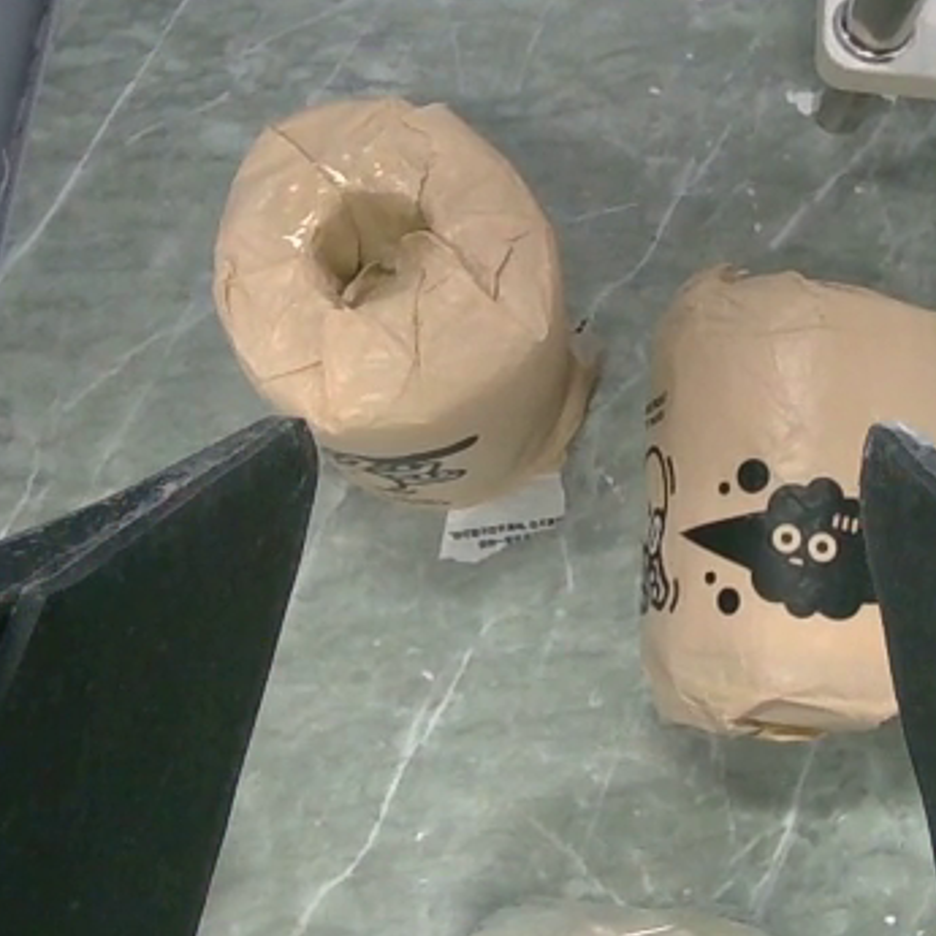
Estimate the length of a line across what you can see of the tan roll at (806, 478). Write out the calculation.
Physical span ≈ 13.5 cm
Edge pixels: (788, 737), (820, 283)
Span in the image = √((820 - 788)² + (737 - 283)²) = 455 px
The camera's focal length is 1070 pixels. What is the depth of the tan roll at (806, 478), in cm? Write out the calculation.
Depth = focal length × physical span / span in the image = 1070 × 13.5 / 455 = 31.7 cm
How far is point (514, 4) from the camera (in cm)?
46.3
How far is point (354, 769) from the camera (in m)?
0.375
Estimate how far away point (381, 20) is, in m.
0.458
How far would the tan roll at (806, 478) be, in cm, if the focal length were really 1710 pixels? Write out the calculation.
Depth = focal length × physical span / span in the image = 1710 × 13.5 / 455 = 50.7 cm
